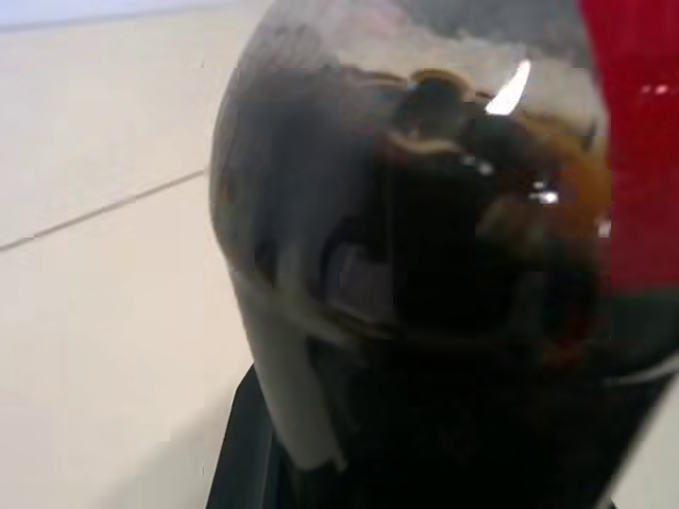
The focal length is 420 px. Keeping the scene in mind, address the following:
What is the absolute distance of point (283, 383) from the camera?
4.19 inches

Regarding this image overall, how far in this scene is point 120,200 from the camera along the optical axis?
0.270 meters

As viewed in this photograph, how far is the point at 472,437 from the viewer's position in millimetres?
90

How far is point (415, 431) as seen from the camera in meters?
0.087

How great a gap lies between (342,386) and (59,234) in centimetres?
22.3

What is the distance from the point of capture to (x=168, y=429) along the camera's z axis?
0.551 ft

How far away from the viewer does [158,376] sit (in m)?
0.184

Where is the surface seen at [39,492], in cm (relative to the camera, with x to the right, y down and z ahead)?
(-10.7, 8.5, 14.8)

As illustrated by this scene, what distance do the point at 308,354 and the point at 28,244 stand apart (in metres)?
0.206

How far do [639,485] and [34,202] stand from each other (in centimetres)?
35.3

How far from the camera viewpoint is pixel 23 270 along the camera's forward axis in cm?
22.0

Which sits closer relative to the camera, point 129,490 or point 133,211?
point 129,490

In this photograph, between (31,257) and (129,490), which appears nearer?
(129,490)

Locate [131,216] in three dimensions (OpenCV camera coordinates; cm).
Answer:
(-13.0, -2.4, 25.9)

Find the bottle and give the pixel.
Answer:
(423,265)

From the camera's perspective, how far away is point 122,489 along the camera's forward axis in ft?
0.495

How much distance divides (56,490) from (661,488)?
0.235 m
